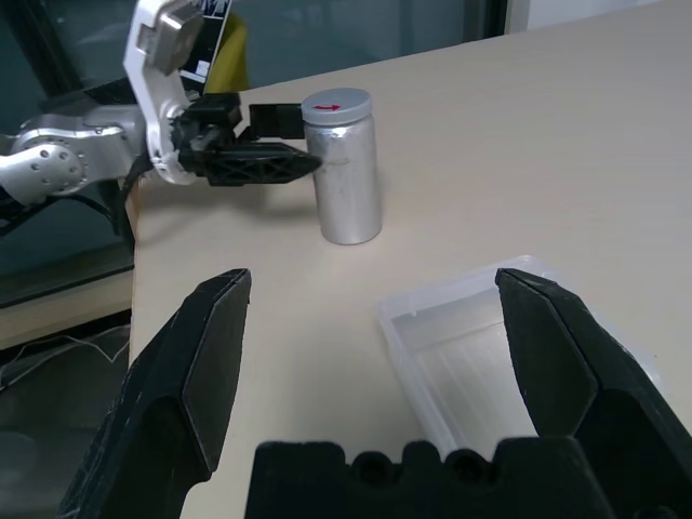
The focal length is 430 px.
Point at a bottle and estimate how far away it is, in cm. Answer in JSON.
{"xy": [337, 116], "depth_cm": 28.9}
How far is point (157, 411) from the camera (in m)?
0.07
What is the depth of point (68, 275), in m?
1.41
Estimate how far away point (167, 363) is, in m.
0.08
